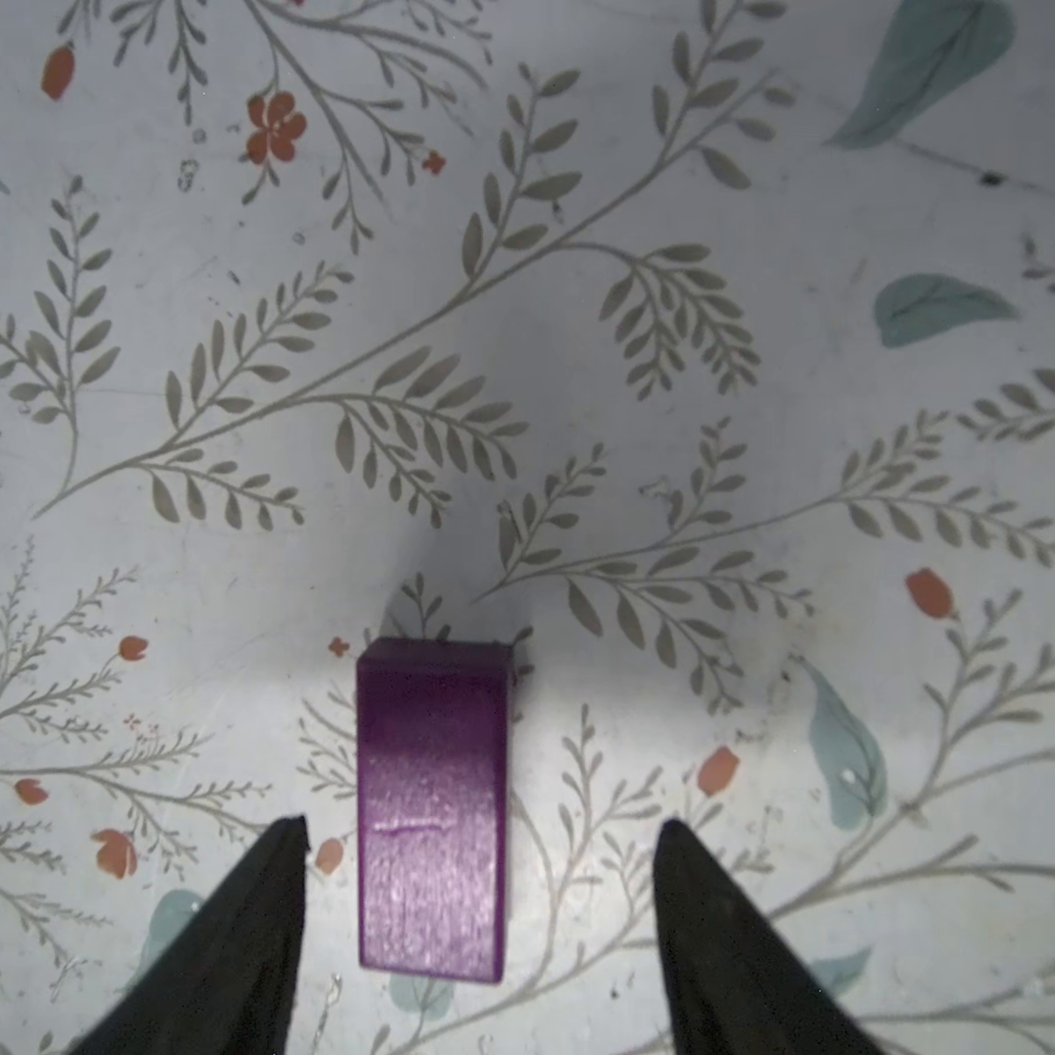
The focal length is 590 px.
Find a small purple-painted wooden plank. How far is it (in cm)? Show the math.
Pixel: (431, 803)
Edge pixels: (357, 809), (507, 813)
Size in pixels = √((507 - 357)² + (813 - 809)²) = 150 px
Actual size ≈ 2.8 cm
Distance = focal length × actual size / size in pixels = 590 × 2.8 / 150 = 11.0 cm
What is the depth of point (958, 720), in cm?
11.1
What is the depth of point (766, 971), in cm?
6.4
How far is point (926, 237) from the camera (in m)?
0.103
